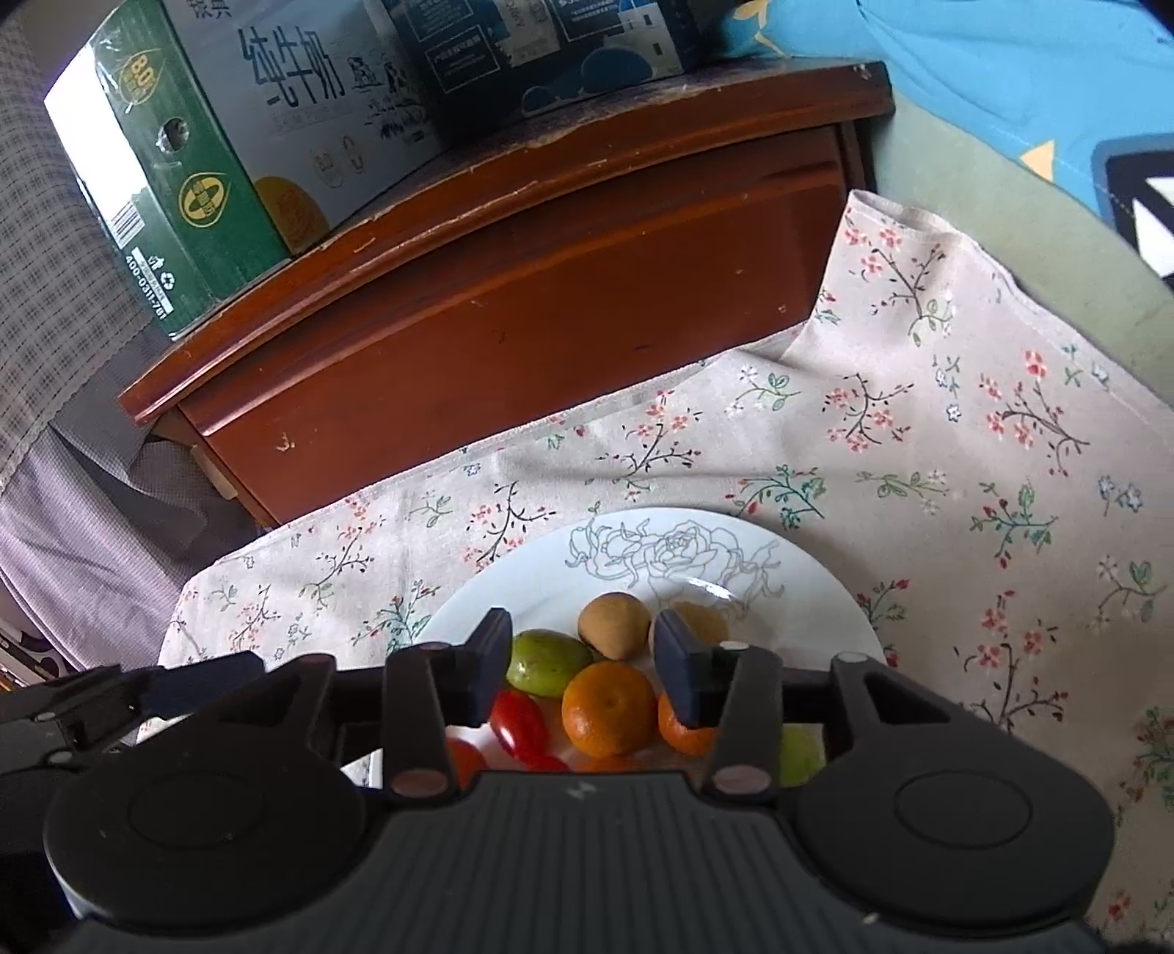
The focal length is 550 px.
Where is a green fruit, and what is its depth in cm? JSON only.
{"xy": [549, 660], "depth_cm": 19.6}
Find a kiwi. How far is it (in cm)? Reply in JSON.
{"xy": [613, 626], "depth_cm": 19.6}
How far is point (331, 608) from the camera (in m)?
0.295
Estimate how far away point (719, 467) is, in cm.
26.4
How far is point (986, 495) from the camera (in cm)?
18.8
